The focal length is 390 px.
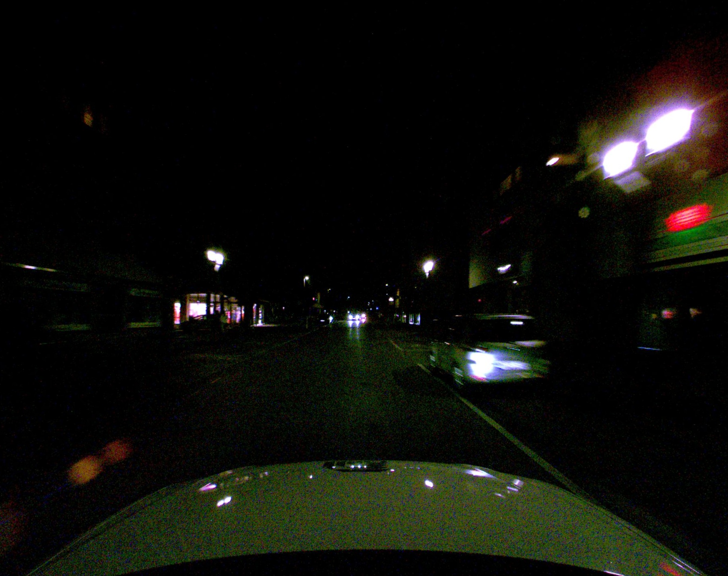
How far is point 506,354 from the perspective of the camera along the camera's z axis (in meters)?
7.07

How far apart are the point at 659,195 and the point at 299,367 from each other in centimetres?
1021

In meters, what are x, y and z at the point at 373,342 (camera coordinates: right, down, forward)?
(0.49, 3.01, 21.49)

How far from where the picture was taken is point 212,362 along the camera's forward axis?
11988mm

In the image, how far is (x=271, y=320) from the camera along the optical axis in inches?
2205

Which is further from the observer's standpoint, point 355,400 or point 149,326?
point 149,326

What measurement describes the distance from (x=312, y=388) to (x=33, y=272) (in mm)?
13946

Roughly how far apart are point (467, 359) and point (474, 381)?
398mm

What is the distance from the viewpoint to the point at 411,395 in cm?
729

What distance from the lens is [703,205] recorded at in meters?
8.52

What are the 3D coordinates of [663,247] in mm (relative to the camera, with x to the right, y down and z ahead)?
(6958, -889, 9519)

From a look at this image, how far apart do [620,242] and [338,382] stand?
873 cm

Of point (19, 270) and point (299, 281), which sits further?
point (299, 281)

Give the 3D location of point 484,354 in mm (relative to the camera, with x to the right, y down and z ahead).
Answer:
(2151, 1200, 7101)

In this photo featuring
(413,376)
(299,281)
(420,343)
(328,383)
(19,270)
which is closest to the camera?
(328,383)

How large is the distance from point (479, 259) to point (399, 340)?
6.95 meters

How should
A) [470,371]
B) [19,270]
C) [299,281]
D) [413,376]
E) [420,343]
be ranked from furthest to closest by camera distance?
[299,281]
[420,343]
[19,270]
[413,376]
[470,371]

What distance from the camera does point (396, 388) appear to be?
26.5ft

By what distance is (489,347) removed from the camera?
7087 mm

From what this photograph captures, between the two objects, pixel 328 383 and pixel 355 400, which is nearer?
pixel 355 400

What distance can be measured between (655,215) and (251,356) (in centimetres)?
1267

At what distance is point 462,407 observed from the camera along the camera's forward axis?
6.49m

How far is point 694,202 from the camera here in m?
8.94
